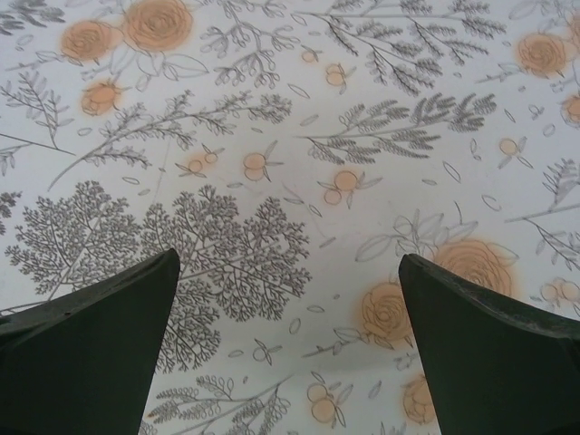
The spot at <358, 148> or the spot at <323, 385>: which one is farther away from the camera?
Ranking the spot at <358, 148> and the spot at <323, 385> by depth, the farther comes out as the spot at <358, 148>.

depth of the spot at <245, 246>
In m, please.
Seen from the camera, the spot at <245, 246> lies at a depth of 0.172 metres.

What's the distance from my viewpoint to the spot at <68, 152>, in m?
The distance from the camera to the spot at <68, 152> is 0.183 metres.

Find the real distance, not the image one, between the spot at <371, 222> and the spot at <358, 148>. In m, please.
In the real scene, the spot at <371, 222> and the spot at <358, 148> are separated by 0.040 metres, point to point.

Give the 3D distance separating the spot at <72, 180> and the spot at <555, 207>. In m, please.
The estimated distance from the spot at <555, 207> to the spot at <72, 180> is 0.245 metres.

